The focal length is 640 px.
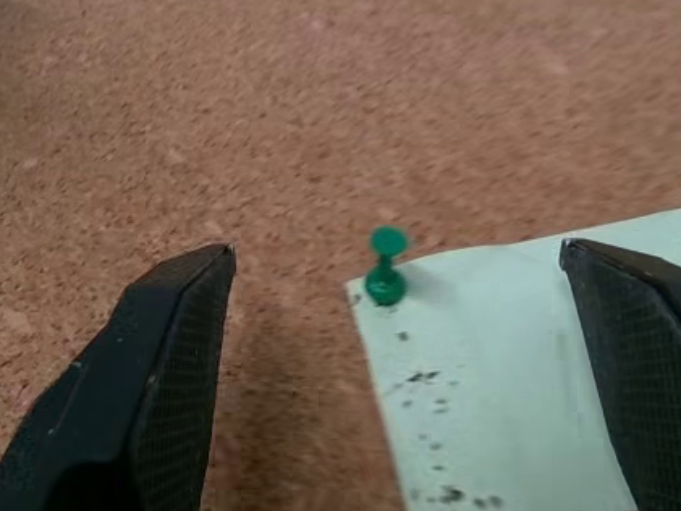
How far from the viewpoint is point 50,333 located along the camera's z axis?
120 mm

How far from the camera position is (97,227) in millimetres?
135

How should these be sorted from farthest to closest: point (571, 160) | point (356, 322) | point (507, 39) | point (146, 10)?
point (146, 10) → point (507, 39) → point (571, 160) → point (356, 322)

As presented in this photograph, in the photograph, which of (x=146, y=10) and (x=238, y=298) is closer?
(x=238, y=298)

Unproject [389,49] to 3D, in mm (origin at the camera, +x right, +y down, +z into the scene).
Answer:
(13, -56, 168)

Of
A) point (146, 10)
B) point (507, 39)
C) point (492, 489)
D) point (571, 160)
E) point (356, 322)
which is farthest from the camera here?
point (146, 10)

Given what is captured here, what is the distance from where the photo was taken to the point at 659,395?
7.9cm

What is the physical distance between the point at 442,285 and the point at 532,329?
18 mm

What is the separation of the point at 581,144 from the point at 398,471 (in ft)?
0.275

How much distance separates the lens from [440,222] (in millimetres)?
130

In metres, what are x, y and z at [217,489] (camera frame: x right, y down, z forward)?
(-0.019, 0.036, 0.100)

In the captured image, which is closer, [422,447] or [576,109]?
[422,447]

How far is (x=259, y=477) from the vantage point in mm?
101

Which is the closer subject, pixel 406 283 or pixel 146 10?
pixel 406 283

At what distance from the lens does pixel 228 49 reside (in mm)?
174

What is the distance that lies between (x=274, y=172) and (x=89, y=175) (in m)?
0.043

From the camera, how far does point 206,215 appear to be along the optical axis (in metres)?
0.135

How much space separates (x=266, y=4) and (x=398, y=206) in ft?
0.303

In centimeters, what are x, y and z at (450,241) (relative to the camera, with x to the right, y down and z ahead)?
(2.2, -0.3, 12.7)

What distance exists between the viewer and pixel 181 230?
0.133 m

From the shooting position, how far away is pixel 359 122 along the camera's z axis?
0.151 m

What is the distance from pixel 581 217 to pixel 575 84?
1.73 inches

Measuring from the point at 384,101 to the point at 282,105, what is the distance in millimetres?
25
